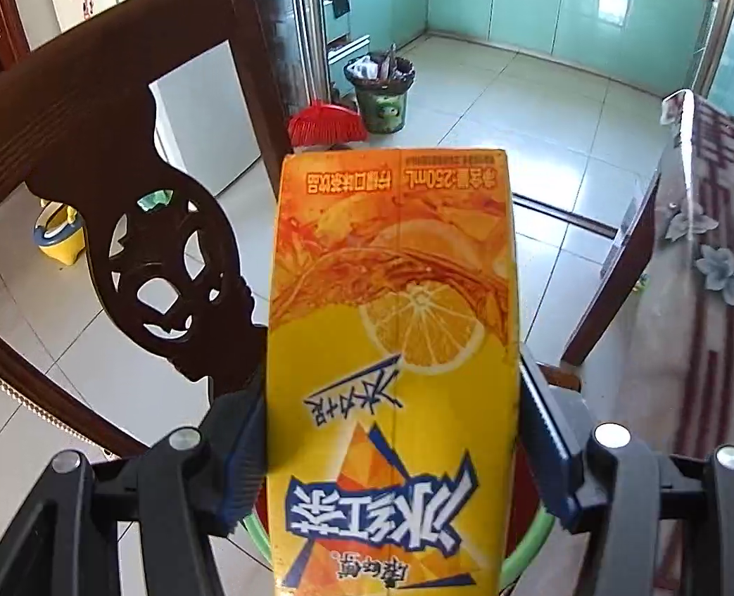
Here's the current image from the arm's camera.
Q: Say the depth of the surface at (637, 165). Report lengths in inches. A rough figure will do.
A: 60 in
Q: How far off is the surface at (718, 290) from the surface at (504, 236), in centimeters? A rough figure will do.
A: 31 cm
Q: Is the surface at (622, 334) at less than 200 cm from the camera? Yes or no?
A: yes
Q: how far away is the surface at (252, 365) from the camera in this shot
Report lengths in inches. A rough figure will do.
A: 21 in
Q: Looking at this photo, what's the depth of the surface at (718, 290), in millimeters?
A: 269 mm
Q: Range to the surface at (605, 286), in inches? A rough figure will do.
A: 31 in
